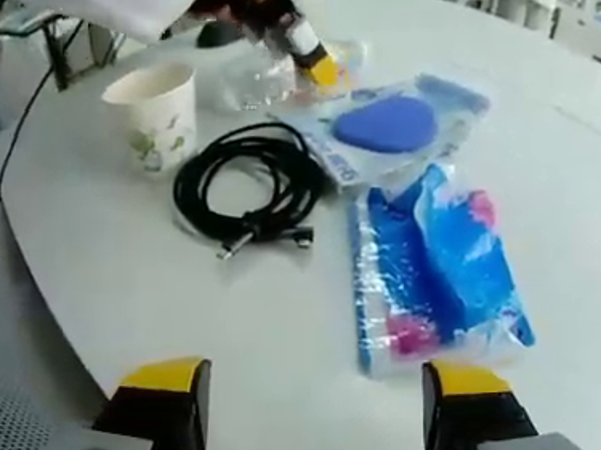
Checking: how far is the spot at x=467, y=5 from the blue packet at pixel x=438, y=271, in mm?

Close to 2844 mm.

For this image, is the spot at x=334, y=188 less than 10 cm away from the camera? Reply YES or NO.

NO

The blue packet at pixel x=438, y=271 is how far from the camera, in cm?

Depth: 18.0 cm.

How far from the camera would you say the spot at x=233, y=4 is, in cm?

It's about 24.3 cm away.

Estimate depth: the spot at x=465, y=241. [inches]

That's 8.3 in.

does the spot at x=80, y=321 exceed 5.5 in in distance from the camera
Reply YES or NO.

YES

